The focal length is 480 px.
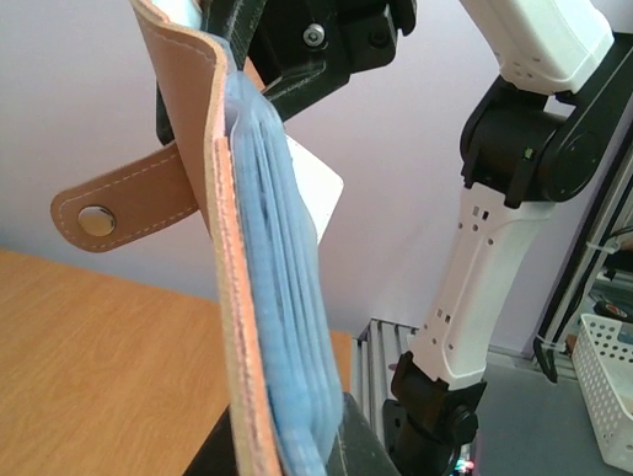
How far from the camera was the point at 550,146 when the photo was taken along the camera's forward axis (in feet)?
1.19

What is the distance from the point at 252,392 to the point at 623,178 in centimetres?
78.2

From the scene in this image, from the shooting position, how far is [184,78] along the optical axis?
9.8cm

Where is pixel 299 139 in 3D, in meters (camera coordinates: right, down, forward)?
(-0.027, -0.150, 0.737)

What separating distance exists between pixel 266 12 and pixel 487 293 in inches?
13.57

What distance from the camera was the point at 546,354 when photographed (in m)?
0.81

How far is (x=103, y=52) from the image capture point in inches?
27.91

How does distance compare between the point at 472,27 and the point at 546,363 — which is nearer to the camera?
the point at 472,27

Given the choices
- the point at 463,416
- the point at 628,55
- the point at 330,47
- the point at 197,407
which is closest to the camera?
the point at 330,47

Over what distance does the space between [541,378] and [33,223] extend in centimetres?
89.8

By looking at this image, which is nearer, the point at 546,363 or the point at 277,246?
the point at 277,246

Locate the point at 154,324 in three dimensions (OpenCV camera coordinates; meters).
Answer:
(-0.242, 0.128, 0.699)

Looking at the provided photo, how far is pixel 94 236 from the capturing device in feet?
0.42

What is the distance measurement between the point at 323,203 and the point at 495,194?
27.6 cm

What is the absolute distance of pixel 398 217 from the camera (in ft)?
2.54

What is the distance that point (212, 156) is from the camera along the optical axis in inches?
3.09

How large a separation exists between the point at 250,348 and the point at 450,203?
0.73 metres

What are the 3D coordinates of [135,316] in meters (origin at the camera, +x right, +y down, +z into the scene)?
(-0.272, 0.118, 0.705)

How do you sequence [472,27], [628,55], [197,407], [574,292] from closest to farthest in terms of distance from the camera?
[628,55] → [197,407] → [472,27] → [574,292]

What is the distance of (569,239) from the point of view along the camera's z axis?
0.77 metres

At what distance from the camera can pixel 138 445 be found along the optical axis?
19.54 inches

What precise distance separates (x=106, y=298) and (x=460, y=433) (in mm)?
544
